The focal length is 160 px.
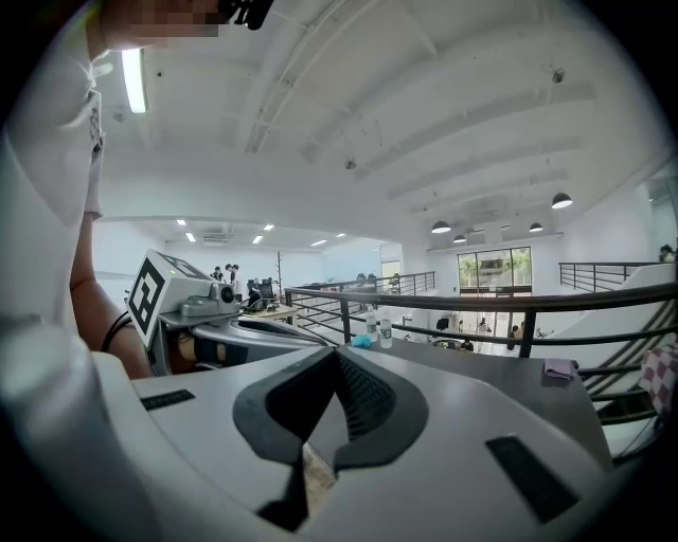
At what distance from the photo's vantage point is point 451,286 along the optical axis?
21.973 feet

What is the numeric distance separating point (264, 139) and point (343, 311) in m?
2.92

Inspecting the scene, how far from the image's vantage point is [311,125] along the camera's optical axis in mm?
2221

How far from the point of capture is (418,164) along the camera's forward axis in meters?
3.33

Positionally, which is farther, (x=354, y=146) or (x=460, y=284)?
(x=460, y=284)

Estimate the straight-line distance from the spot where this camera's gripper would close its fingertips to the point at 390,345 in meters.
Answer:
0.97

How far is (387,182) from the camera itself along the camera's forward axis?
4173 mm

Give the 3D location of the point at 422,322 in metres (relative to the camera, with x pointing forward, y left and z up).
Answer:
(6.836, -3.985, -2.649)

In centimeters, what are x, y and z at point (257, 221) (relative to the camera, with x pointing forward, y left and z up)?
(268.9, 146.2, 81.9)

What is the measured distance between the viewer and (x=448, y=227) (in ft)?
12.15

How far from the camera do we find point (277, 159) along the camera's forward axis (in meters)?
2.70

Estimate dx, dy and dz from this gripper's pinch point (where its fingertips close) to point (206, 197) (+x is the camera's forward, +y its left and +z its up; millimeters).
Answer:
(1957, 2159, 1190)

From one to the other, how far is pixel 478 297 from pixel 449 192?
16.685 ft

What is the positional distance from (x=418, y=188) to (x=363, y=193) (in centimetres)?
162.7

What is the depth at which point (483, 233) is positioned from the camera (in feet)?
16.76

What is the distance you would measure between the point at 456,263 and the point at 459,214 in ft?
7.88

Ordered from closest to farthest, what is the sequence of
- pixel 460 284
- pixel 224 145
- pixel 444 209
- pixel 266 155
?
pixel 224 145 < pixel 266 155 < pixel 444 209 < pixel 460 284

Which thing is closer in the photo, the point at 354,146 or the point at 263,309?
the point at 263,309

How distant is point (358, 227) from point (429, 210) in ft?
9.97

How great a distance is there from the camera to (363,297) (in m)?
1.38

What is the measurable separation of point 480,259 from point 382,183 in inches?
220.17

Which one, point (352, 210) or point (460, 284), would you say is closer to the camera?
point (352, 210)

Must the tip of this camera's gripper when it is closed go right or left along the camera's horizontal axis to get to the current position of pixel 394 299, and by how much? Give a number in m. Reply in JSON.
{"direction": "right", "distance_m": 0.438}

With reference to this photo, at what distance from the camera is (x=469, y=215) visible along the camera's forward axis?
519.3cm

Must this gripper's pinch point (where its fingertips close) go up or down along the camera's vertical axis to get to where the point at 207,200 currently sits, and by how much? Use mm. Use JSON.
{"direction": "up", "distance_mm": 1137}

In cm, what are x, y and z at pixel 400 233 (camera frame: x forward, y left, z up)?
(546.5, -226.5, 119.4)

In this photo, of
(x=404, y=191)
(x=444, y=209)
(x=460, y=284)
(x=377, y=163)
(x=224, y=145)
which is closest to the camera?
(x=224, y=145)
